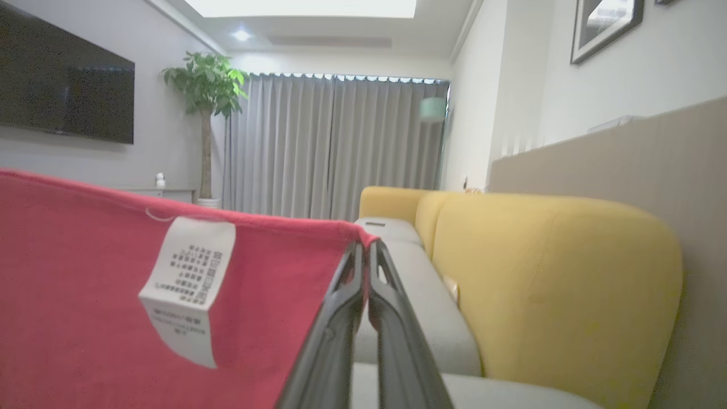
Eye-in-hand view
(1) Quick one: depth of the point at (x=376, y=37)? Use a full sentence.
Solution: The z-distance from the camera to the point at (x=376, y=37) is 331 centimetres.
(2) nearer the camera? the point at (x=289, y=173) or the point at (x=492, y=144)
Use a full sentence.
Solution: Comparing how far the point at (x=289, y=173) and the point at (x=492, y=144) are from the camera, the nearer is the point at (x=492, y=144).
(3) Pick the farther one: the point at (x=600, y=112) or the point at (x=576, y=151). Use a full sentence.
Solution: Ranking the point at (x=600, y=112) and the point at (x=576, y=151) by depth, the farther comes out as the point at (x=600, y=112).
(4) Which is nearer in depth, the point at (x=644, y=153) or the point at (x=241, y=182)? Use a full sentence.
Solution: Out of the point at (x=644, y=153) and the point at (x=241, y=182), closest to the camera is the point at (x=644, y=153).
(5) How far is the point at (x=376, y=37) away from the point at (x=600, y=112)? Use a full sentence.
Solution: Taking depth into account, the point at (x=376, y=37) and the point at (x=600, y=112) are 292 centimetres apart.
